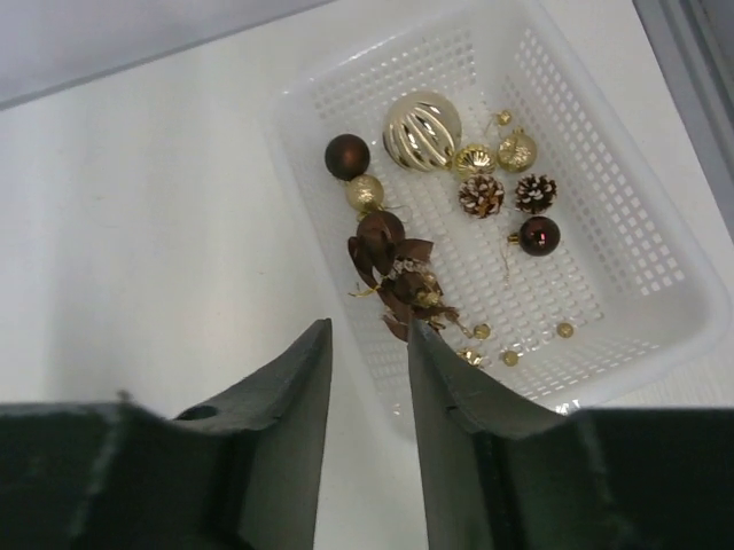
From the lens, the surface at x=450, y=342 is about 425 mm away.
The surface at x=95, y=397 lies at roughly 492 mm from the camera.
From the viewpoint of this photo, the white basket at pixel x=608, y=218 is 374 mm away.
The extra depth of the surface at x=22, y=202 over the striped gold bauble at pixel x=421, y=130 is 158 mm.
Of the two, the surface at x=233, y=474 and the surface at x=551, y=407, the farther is the surface at x=551, y=407.
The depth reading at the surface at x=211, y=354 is 476 mm.
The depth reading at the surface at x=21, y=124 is 604 mm.
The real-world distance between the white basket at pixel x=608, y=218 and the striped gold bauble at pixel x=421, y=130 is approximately 180 mm.
